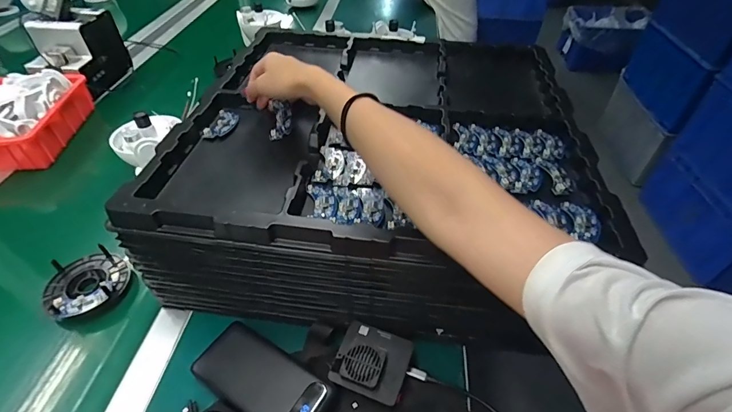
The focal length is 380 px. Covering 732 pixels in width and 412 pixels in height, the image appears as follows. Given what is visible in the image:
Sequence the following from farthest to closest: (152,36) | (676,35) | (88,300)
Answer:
1. (676,35)
2. (152,36)
3. (88,300)

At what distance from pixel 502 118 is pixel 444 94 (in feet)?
0.30

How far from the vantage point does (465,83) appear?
705mm

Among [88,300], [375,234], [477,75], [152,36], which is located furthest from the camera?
[152,36]

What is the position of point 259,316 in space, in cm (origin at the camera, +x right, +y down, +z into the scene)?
(-13.5, 14.1, 48.6)

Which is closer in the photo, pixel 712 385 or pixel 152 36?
pixel 712 385

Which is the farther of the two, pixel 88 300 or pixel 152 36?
pixel 152 36

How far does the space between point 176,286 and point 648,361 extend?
0.46 m

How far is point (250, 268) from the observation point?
0.42 meters

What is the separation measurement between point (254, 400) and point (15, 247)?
706 millimetres

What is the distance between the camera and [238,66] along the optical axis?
0.62 metres

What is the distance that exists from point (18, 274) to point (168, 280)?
581 millimetres

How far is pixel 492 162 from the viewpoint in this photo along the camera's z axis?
48.0 centimetres

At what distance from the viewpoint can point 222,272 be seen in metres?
0.43

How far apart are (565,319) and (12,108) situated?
3.091ft

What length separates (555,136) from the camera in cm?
51.5

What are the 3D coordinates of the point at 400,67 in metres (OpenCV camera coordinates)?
(0.065, -0.261, 0.718)

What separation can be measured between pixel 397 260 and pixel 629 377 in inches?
8.25

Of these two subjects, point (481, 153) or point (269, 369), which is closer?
point (269, 369)

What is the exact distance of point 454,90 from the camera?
700 millimetres

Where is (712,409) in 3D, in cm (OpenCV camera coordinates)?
(15.4, 9.0, 17.0)

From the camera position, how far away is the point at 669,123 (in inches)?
58.78

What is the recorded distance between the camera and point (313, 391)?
0.40m
